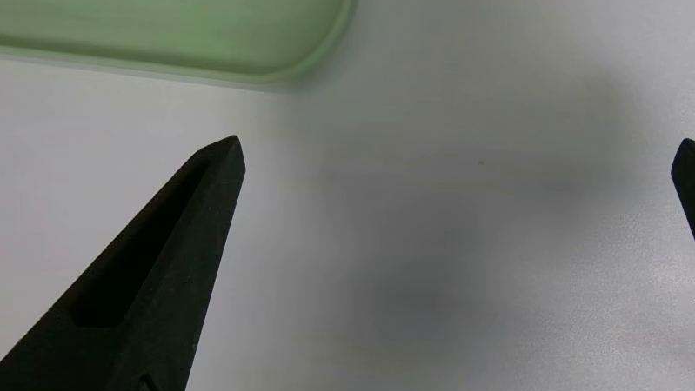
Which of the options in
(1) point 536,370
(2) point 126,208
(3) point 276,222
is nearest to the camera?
(1) point 536,370

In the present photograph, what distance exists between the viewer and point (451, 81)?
18.8 centimetres

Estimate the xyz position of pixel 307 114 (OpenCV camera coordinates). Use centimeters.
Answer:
(-1.4, -3.0, 20.8)

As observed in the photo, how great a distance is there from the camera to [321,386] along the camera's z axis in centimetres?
22.2

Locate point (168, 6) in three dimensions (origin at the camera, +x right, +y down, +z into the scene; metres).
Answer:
(-0.067, -0.072, 0.219)

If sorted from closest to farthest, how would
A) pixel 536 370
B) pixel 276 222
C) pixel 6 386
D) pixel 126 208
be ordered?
pixel 6 386
pixel 536 370
pixel 276 222
pixel 126 208

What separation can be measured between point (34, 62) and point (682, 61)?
0.25 m

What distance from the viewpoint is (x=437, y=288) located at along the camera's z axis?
20.0 cm

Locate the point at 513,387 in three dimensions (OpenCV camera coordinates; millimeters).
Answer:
(59, 68, 196)

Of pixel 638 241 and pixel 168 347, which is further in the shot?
pixel 638 241

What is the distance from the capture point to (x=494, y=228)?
0.19 meters

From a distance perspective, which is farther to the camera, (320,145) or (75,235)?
(75,235)

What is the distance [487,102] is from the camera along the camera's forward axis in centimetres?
18.5

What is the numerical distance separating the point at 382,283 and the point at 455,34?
0.09 metres

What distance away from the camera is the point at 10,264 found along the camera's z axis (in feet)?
0.88

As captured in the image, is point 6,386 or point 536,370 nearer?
point 6,386

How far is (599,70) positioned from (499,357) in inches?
4.08

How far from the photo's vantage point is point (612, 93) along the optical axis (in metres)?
0.17

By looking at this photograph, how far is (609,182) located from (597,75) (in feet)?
0.11

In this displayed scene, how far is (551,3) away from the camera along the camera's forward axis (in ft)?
0.57

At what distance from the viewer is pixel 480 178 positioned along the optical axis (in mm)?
189
